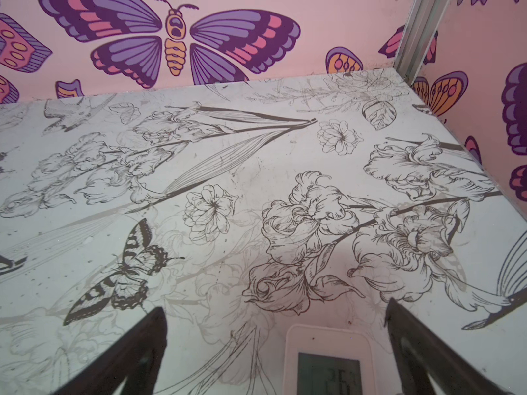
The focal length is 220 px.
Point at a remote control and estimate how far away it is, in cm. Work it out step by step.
Pixel: (328, 359)
Edges: (285, 359), (373, 359)
Apparent size = 373 - 285 = 88 px
Real size ≈ 5.5 cm
Distance = focal length * real size / apparent size = 220 * 5.5 / 88 = 13.8 cm
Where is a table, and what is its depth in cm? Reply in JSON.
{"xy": [273, 154], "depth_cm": 27.0}
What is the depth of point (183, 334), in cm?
16.2
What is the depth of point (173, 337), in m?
0.16
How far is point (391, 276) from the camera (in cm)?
18.0
